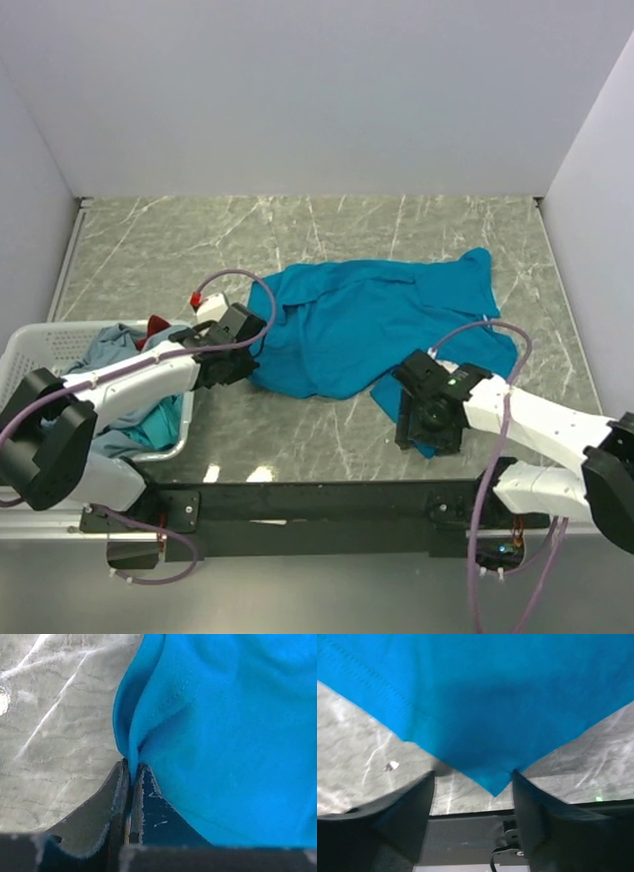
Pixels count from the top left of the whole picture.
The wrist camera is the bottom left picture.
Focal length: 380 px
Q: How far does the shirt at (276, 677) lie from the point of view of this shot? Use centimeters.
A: 18.2 cm
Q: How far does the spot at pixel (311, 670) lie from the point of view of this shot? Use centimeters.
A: 18.5 cm
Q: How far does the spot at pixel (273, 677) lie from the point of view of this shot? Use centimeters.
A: 18.2 cm
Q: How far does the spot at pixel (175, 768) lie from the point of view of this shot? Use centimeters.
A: 18.4 cm
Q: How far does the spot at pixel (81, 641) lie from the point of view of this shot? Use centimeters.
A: 15.8 cm
